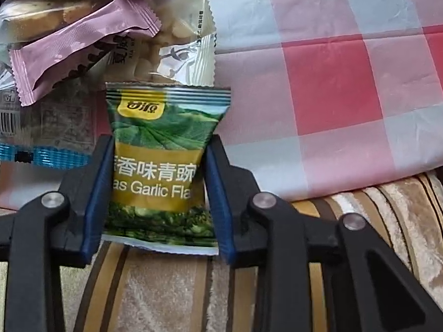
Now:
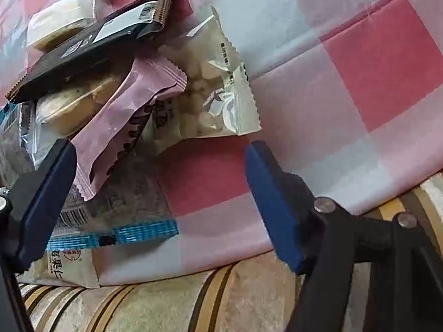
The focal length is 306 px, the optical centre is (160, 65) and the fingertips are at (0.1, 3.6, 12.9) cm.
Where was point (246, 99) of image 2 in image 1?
[208, 64]
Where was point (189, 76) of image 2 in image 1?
[161, 26]
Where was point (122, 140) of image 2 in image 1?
[79, 60]
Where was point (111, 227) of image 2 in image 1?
[34, 144]
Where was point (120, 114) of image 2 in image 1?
[89, 34]
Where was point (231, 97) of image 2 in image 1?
[193, 58]
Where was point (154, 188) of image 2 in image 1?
[87, 120]
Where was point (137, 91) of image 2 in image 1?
[112, 20]
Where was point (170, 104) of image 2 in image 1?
[133, 46]
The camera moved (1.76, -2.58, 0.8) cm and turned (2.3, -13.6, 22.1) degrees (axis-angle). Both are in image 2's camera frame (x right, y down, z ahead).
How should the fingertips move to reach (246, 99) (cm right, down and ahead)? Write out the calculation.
In image 1: (208, 64)
Lens distortion: small
Corrected for the turn = (208, 64) rotated by (-2.3, 13.6, -22.1) degrees = (283, 43)
Disparity in y = 43 - 99 = -56 px
Pixels from centre = 43 - 65 = -22 px
Depth = (focal length * move down - pixels from centre * move ahead) / disparity = (306 * (-2.58) - (-22) * 0.8) / (-56) = (-789.48 - (-17.6)) / (-56) = -771.88 / (-56) = 13.8 cm
Right of the camera = (x - centre x) * depth / focal length = (246 - 160) * 13.8 / 306 = 3.9 cm
Down from the camera = (y - centre y) * depth / focal length = (99 - 65) * 13.8 / 306 = 1.5 cm
Offset = (right, down, depth) - fingertips = (3.9, 1.5, 13.8) - (0.1, 3.6, 12.9) = (3.8, -2.1, 0.9) cm
Between the fingers? maybe
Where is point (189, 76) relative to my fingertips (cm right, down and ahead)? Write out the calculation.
In image 1: (161, 26)
Lens distortion: small
Corrected for the turn = (161, 26) rotated by (-2.3, 13.6, -22.1) degrees = (220, 26)
Disparity in y = 26 - 76 = -50 px
Pixels from centre = 26 - 65 = -39 px
Depth = (focal length * move down - pixels from centre * move ahead) / disparity = (306 * (-2.58) - (-39) * 0.8) / (-50) = (-789.48 - (-31.2)) / (-50) = -758.28 / (-50) = 15.2 cm
Right of the camera = (x - centre x) * depth / focal length = (189 - 160) * 15.2 / 306 = 1.4 cm
Down from the camera = (y - centre y) * depth / focal length = (76 - 65) * 15.2 / 306 = 0.5 cm
Offset = (right, down, depth) - fingertips = (1.4, 0.5, 15.2) - (0.1, 3.6, 12.9) = (1.3, -3.1, 2.3) cm
Between the fingers? no
